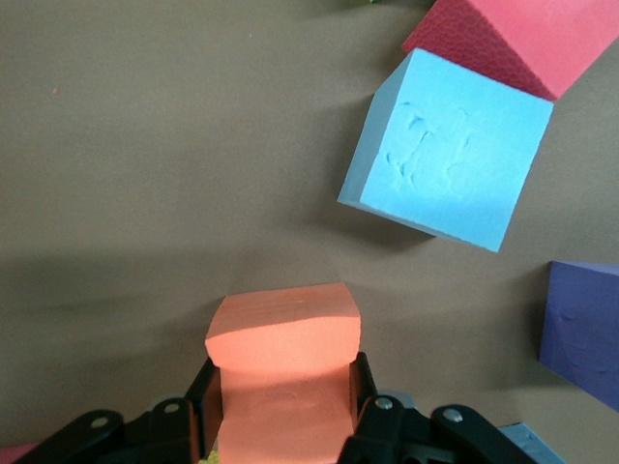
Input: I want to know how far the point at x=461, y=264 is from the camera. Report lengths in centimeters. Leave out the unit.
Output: 20.6
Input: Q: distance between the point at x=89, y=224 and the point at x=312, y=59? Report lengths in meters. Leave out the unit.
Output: 0.143
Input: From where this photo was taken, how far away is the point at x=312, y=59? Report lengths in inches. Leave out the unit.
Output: 7.5
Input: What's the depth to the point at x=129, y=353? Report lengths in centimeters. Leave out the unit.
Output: 19.7
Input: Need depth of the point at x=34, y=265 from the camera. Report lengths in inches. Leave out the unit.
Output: 7.5
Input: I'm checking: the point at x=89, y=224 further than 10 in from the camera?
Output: no
